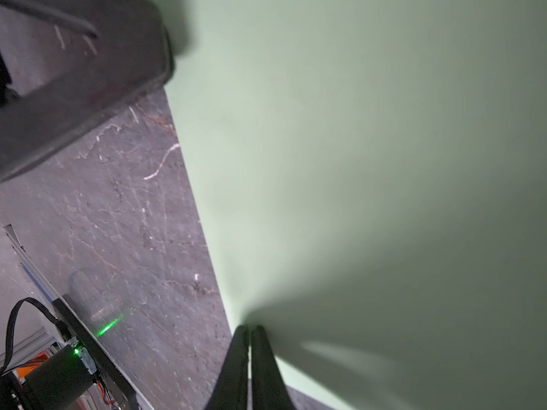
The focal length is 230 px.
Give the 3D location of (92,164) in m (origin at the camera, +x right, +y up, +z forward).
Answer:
(-0.102, 0.022, 0.120)

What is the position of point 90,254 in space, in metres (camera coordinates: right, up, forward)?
(-0.151, -0.038, 0.175)

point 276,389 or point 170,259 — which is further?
point 170,259

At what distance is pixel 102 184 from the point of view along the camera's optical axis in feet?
0.400

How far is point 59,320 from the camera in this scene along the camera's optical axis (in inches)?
12.42

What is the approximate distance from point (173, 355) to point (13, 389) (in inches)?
10.75

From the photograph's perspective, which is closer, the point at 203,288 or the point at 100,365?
the point at 203,288

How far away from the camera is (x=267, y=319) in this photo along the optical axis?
0.292 feet

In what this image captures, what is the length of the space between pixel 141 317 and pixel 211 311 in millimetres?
91

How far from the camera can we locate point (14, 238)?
378mm

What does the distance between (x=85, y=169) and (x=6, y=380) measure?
318mm

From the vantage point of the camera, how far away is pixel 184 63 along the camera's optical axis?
64 mm

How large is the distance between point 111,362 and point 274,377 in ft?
1.050

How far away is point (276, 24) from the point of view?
0.049m

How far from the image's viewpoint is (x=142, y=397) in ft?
0.808

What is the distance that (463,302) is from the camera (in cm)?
5.4

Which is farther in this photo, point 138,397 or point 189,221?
point 138,397
